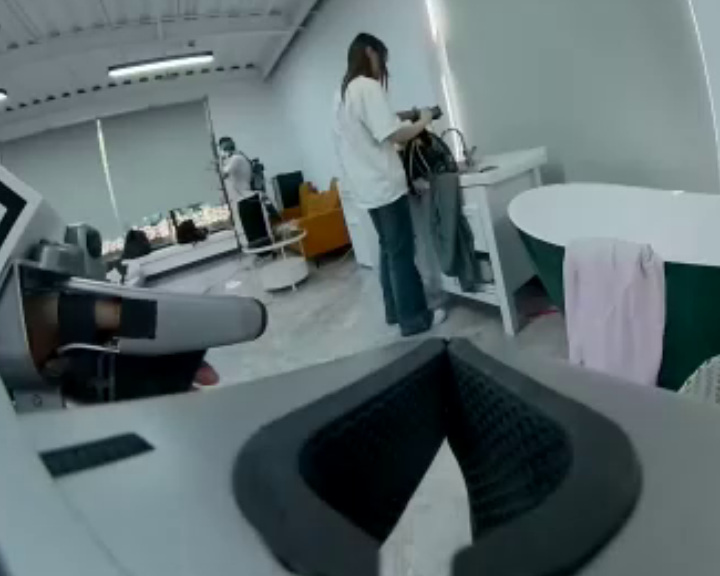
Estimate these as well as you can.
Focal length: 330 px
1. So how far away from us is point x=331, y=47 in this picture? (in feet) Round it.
Approx. 9 feet.
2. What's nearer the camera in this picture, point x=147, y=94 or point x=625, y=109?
Point x=625, y=109.
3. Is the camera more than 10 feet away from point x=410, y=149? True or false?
False.
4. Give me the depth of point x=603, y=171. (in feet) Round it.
Approx. 4 feet.
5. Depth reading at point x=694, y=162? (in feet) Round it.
Approx. 3 feet.
